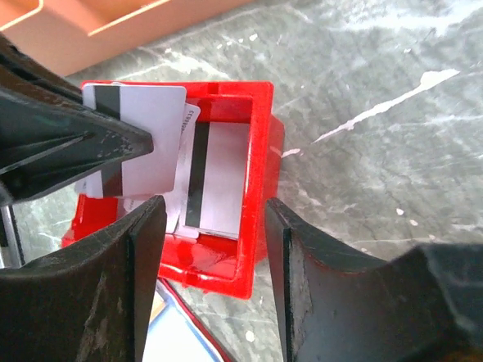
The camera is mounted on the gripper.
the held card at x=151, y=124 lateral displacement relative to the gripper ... left by 4.1 cm
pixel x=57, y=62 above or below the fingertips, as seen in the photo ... above
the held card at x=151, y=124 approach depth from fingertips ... 5.4 cm
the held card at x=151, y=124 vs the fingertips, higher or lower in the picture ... higher
